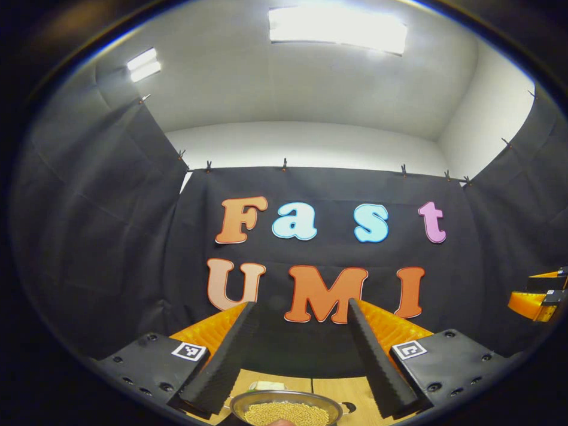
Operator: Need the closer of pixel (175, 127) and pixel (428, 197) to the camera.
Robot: Pixel (428, 197)
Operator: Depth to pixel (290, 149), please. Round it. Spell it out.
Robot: Two hundred thirty-one centimetres
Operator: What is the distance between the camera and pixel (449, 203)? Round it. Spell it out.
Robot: Ninety centimetres
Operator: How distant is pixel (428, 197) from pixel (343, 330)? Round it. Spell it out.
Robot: Ninety-eight centimetres
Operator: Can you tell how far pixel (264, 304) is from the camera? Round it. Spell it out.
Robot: Seventy-eight centimetres
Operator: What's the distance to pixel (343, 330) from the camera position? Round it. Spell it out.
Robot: Sixty-seven centimetres
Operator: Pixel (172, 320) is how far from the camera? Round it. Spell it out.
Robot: Seventy-four centimetres
